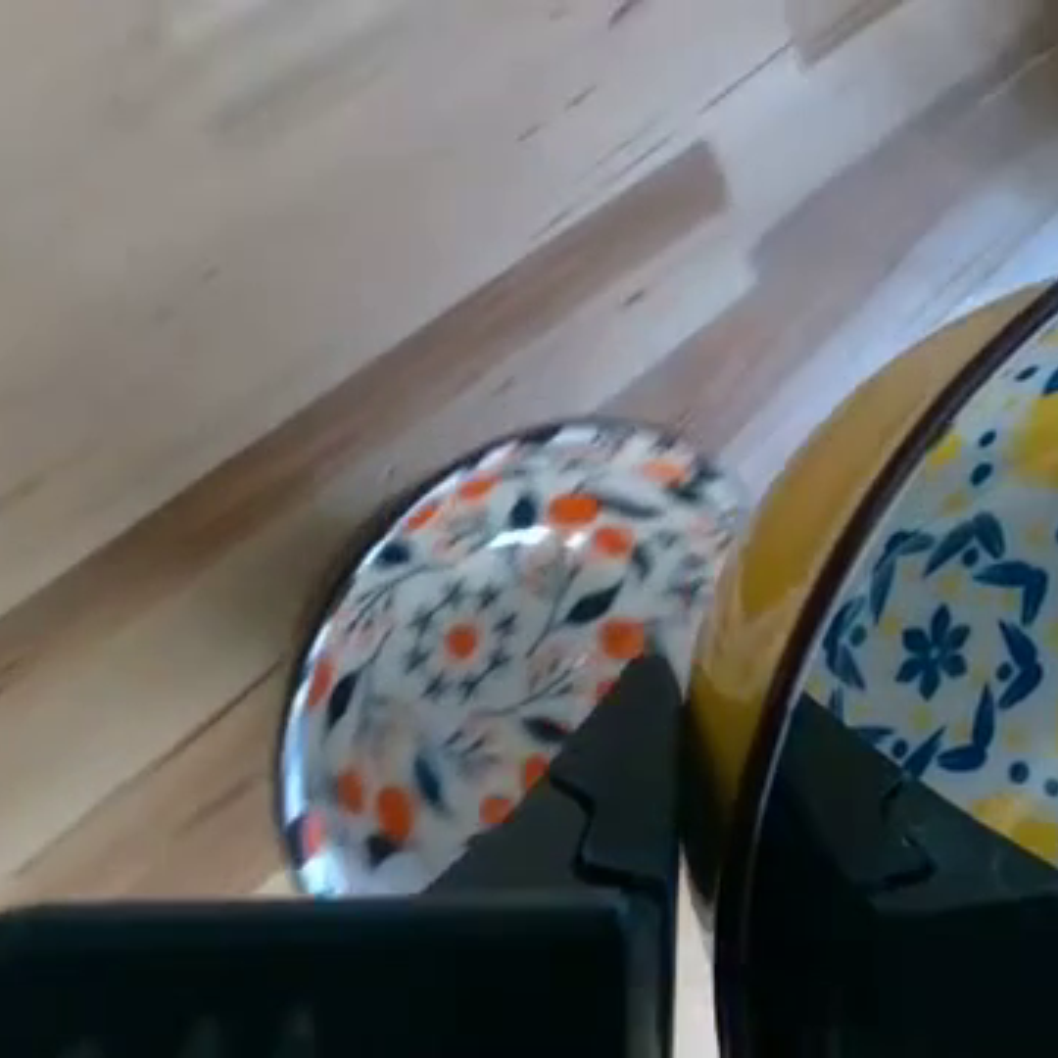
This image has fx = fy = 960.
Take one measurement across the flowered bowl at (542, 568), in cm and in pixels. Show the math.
Real size ≈ 10.7 cm
Edges: (281, 806), (703, 455)
Apparent size = sqrt((703 - 281)^2 + (806 - 455)^2) = 549 px
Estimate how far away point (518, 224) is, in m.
0.225
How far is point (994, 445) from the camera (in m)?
0.121
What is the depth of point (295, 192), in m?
0.193
